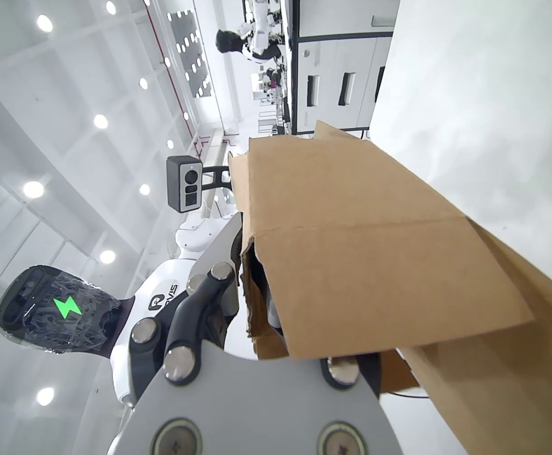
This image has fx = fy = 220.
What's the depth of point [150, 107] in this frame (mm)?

5020 millimetres.

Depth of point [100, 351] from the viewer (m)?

0.426 metres.

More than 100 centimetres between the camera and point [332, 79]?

No.

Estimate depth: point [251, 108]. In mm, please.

6593 millimetres.

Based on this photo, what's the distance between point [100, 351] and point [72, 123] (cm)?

458.2 centimetres.

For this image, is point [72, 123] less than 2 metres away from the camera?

No.

